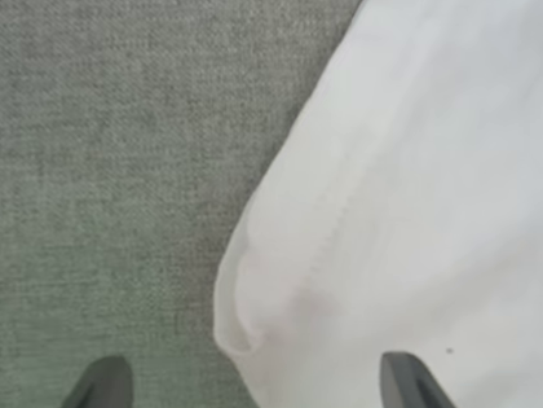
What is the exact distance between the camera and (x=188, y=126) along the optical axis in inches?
5.16

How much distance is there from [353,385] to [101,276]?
0.055 meters

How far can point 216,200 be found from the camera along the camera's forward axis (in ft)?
0.424

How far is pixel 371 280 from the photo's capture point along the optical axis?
12.6cm

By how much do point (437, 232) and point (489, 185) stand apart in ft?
0.050

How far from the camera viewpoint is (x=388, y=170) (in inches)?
5.07

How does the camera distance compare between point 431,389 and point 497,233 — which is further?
point 497,233

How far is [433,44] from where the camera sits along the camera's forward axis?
0.442 ft

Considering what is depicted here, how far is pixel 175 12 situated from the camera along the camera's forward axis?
0.442 ft

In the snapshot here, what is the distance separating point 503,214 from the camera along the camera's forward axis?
0.428ft

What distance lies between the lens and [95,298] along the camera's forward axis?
124 mm

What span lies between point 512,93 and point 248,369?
0.080 m

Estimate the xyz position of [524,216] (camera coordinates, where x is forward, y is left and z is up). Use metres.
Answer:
(0.131, -0.052, -0.003)

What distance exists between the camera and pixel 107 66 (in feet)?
0.432

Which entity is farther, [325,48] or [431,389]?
[325,48]

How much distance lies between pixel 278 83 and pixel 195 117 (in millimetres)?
18

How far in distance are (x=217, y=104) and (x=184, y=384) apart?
5.7 centimetres

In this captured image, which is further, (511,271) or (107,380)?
(511,271)

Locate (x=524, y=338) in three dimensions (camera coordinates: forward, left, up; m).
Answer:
(0.129, -0.052, -0.028)

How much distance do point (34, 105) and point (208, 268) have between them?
0.157 feet

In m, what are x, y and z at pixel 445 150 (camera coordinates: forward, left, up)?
(0.131, -0.035, 0.011)
